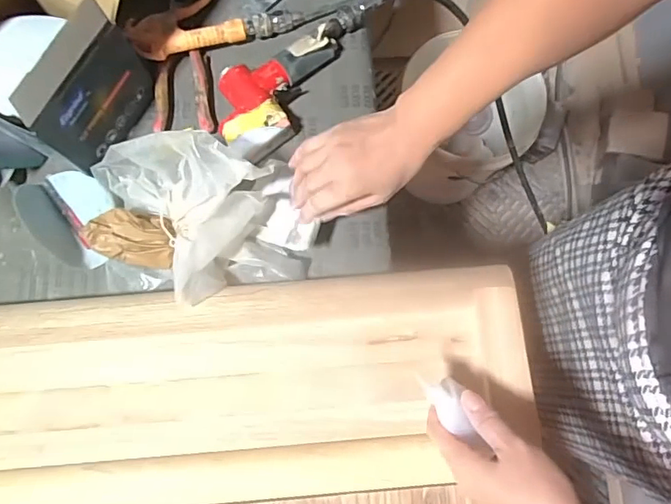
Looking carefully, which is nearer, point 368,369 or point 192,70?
point 368,369

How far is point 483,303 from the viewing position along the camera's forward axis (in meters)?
0.468

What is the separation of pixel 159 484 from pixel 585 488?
1156mm

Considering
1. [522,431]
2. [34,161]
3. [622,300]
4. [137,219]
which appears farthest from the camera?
[34,161]

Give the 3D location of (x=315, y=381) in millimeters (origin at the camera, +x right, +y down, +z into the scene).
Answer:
(-19, 125, 466)

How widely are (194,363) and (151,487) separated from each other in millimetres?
114

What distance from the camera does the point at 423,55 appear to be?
3.474 feet

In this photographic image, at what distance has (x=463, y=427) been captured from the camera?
38.5cm

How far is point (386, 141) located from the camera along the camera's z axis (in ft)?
1.370

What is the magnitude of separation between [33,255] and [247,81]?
0.979 feet

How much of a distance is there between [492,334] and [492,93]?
0.724 feet

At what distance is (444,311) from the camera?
472 mm

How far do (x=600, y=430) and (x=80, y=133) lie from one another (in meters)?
0.669

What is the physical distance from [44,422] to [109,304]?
0.408ft

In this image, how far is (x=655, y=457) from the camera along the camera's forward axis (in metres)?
0.477

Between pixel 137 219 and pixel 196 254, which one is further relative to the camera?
pixel 137 219

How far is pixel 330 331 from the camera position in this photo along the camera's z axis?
18.62 inches

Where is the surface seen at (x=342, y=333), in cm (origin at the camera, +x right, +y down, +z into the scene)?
(0.7, 7.9, 47.3)

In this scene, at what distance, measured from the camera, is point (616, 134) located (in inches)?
49.51

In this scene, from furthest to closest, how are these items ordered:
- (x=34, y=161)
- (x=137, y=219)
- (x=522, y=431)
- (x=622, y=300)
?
(x=34, y=161) → (x=137, y=219) → (x=522, y=431) → (x=622, y=300)

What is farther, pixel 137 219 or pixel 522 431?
pixel 137 219

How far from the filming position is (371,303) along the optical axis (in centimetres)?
47.6

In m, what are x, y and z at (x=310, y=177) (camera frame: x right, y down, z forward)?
(-0.023, -0.070, 0.456)
